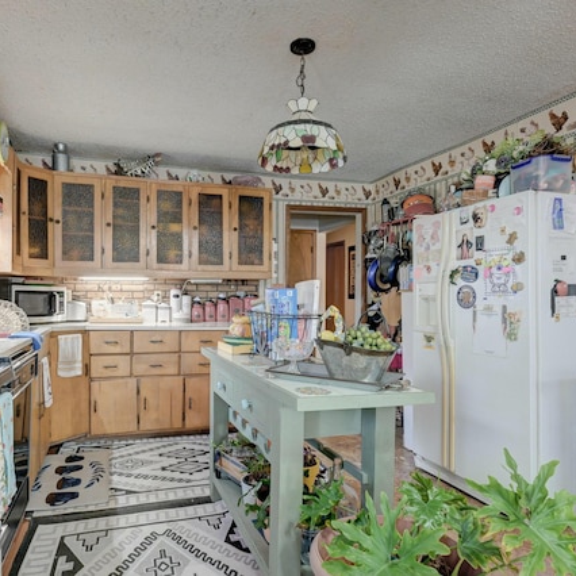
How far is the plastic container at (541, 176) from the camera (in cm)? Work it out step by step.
Opposite edges: (510, 173), (572, 174)
Real size ≈ 33.8 cm
Size in pixels = sqrt((572 - 510)^2 + (174 - 173)^2) = 62 px
Focal length ≈ 430 px
Distance from the camera = focal length * real size / size in pixels = 430 * 33.8 / 62 = 234.4 cm
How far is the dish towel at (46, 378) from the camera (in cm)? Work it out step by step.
Opposite edges: (44, 356), (48, 407)
Real size ≈ 33.0 cm
Size in pixels = sqrt((48 - 44)^2 + (407 - 356)^2) = 51 px
Distance from the camera = focal length * real size / size in pixels = 430 * 33.0 / 51 = 278.2 cm
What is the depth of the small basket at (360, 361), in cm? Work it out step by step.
Opposite edges: (315, 343), (393, 356)
Real size ≈ 26.1 cm
Size in pixels = sqrt((393 - 315)^2 + (356 - 343)^2) = 79 px
Distance from the camera = focal length * real size / size in pixels = 430 * 26.1 / 79 = 142.1 cm
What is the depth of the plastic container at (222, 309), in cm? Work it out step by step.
Opposite edges: (222, 293), (222, 322)
Real size ≈ 29.1 cm
Size in pixels = 322 - 293 = 29 px
Distance from the camera = focal length * real size / size in pixels = 430 * 29.1 / 29 = 431.5 cm
